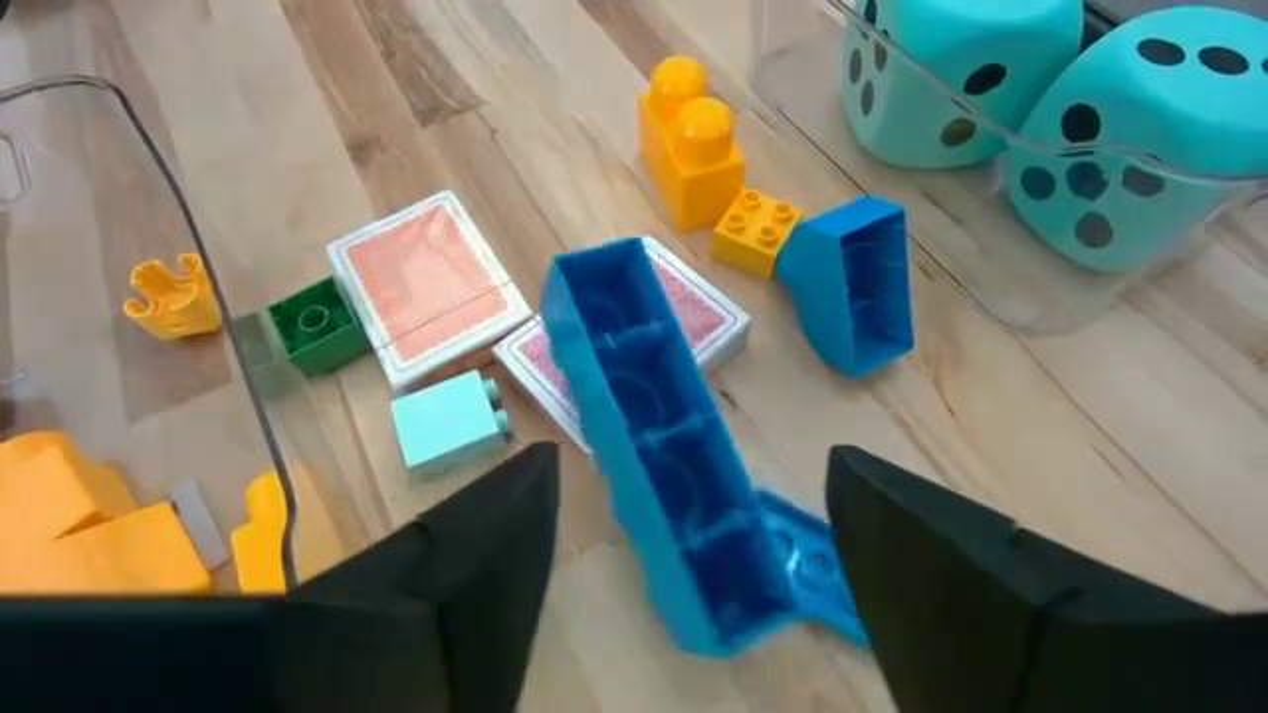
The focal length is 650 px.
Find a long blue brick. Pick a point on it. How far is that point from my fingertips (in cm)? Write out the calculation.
Where the fingertips would meet: at (695, 470), depth ~ 10.9 cm
Long blue brick: at (664, 448), depth ~ 19.8 cm
Forward = object depth - fingertip depth = 19.8 - 10.9 = 8.9 cm
Right of the fingertips ~ -0.1 cm
Down from the fingertips ~ 0.9 cm
Total distance = sqrt(forward**2 + right**2 + down**2) = sqrt(8.9**2 + (-0.1)**2 + 0.9**2) = 8.9 cm
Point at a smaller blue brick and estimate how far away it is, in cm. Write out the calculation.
Position in the image: (854, 276)
Edge pixels: (838, 206), (849, 376)
Size in pixels = sqrt((849 - 838)**2 + (376 - 206)**2) = 170 px
Real size ~ 7.0 cm
Distance from the camera = focal length * real size / size in pixels = 650 * 7.0 / 170 = 26.8 cm
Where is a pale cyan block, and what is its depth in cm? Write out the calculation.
Position in the image: (448, 420)
Edge pixels: (398, 442), (499, 406)
Size in pixels = sqrt((499 - 398)**2 + (442 - 406)**2) = 107 px
Real size ~ 4.2 cm
Distance from the camera = focal length * real size / size in pixels = 650 * 4.2 / 107 = 25.5 cm
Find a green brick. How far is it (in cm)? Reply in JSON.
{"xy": [308, 321], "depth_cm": 28.7}
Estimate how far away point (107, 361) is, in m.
0.300
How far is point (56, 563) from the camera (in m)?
0.217
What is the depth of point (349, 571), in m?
0.063
